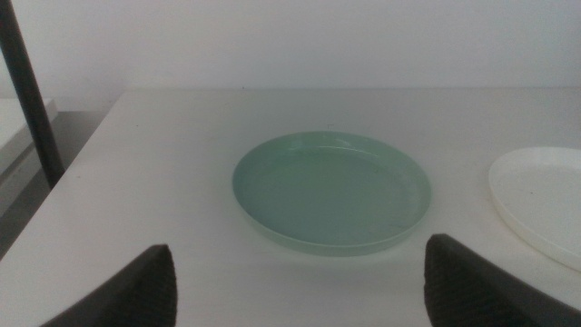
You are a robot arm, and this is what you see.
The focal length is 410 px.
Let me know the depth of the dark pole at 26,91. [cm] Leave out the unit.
37.1

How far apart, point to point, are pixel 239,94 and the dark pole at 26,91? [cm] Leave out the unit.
30.1

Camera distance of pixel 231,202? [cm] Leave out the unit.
39.0

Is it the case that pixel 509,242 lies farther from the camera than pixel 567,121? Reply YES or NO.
NO

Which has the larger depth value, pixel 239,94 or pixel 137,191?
pixel 239,94

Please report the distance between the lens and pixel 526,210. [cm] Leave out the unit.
38.4

